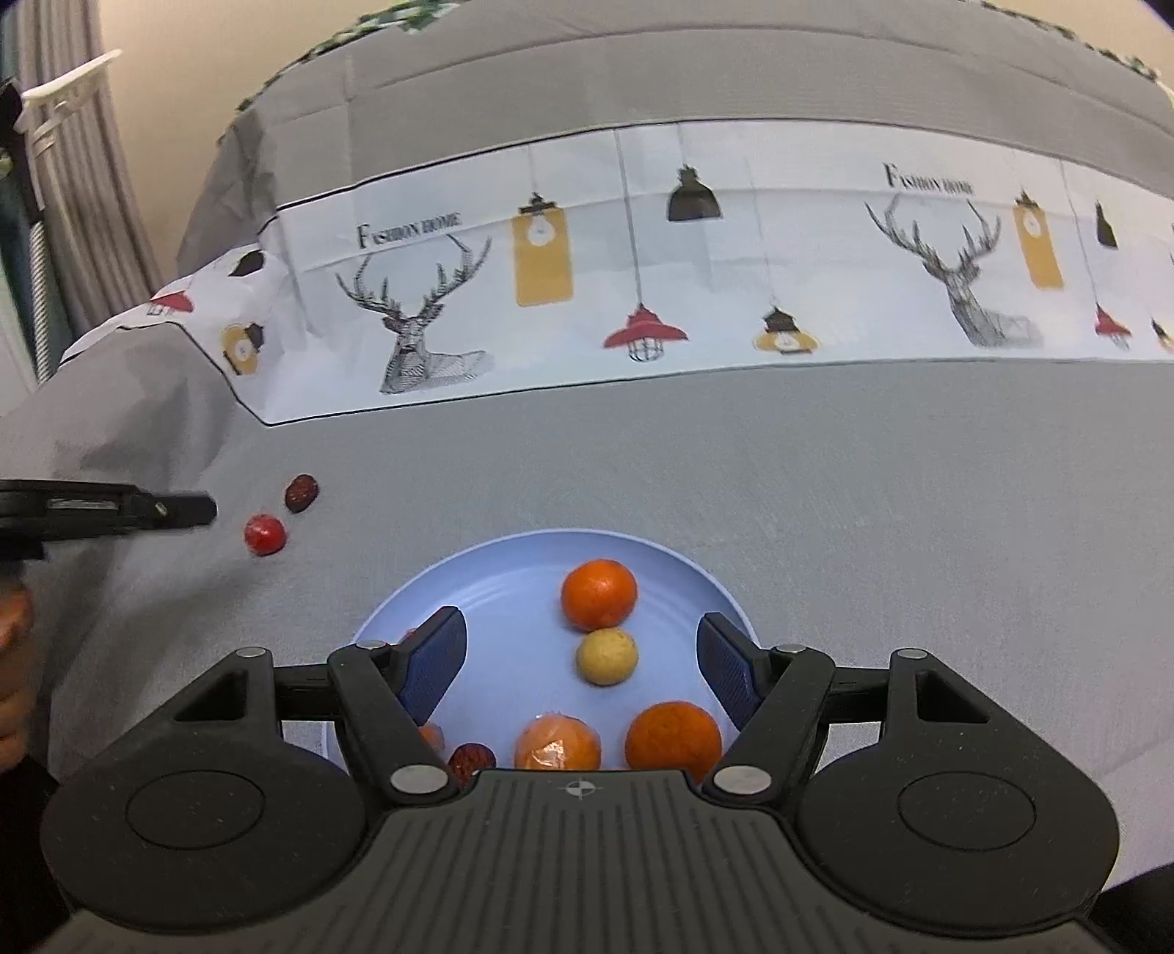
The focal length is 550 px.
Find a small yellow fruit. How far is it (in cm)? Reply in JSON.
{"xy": [605, 657], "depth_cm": 23.8}
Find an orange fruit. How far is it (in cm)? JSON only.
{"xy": [601, 588], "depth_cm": 26.0}
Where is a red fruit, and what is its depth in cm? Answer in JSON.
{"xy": [266, 538], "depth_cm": 35.7}
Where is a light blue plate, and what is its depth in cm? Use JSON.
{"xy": [519, 674], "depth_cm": 26.0}
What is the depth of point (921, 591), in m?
0.256
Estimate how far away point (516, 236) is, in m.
0.559
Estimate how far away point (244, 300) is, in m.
0.531
